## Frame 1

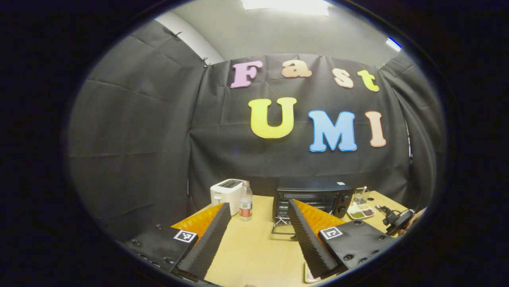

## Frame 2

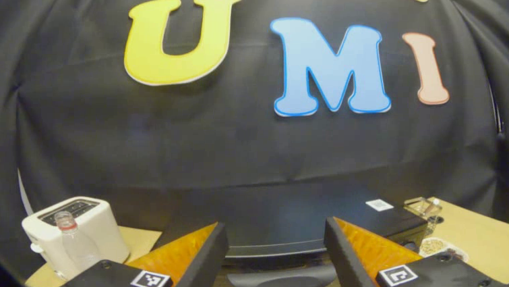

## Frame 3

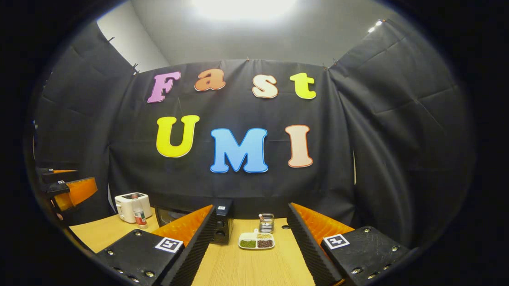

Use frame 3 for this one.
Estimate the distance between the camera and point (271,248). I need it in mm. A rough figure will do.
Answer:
About 447 mm.
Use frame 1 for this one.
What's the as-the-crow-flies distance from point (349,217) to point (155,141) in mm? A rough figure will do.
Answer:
About 1206 mm.
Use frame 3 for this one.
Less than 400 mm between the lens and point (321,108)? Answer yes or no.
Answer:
No.
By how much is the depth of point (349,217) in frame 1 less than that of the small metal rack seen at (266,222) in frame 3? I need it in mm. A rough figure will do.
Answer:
212 mm.
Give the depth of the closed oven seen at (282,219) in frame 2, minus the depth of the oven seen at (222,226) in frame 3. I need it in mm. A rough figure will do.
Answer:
-193 mm.
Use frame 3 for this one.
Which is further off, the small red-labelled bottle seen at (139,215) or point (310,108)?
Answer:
Point (310,108).
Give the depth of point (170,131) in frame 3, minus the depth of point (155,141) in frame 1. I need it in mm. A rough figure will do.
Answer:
170 mm.
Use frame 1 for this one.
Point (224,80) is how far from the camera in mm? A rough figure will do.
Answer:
About 997 mm.
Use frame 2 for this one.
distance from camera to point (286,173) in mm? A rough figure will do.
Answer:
About 544 mm.
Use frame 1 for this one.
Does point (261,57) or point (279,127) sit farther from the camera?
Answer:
Point (261,57).
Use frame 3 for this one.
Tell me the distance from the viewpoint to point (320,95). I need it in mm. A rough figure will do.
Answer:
About 911 mm.
